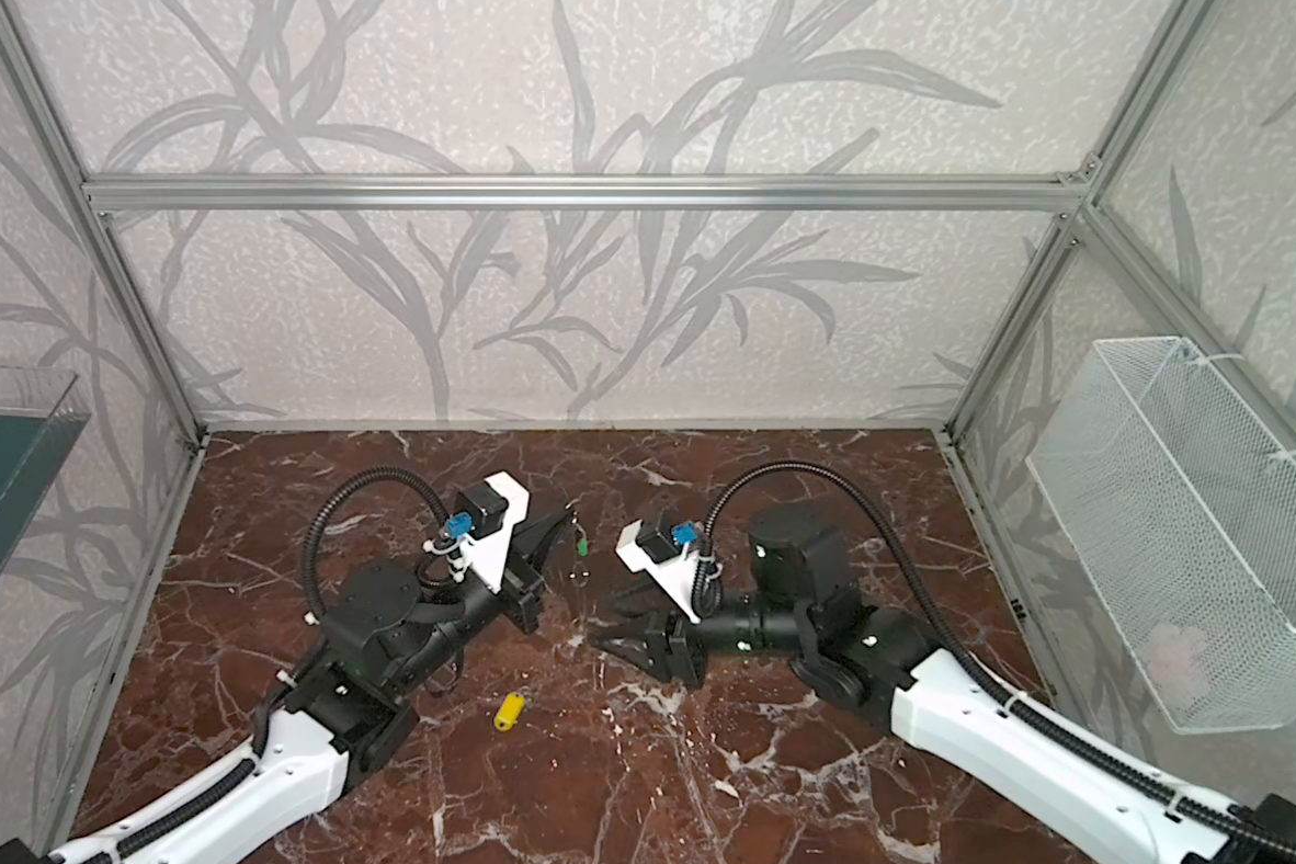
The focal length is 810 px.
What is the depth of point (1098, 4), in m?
0.83
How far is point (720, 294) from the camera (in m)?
1.11
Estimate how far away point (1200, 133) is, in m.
0.84
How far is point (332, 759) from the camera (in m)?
0.55
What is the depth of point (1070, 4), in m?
0.83
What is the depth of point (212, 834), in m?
0.48
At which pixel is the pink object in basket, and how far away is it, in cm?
(1179, 663), 74.5 cm
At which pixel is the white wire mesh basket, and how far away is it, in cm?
(1225, 616), 78.2 cm
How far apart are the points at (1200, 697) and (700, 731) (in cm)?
47.0
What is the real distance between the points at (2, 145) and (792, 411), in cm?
108.0
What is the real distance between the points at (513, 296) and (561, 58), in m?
0.31
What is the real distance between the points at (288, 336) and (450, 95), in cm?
41.9
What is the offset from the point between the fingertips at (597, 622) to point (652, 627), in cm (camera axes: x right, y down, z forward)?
4.1, -0.7, -7.6
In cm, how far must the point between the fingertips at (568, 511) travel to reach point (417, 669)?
18.7
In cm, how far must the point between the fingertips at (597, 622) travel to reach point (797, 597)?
19.3
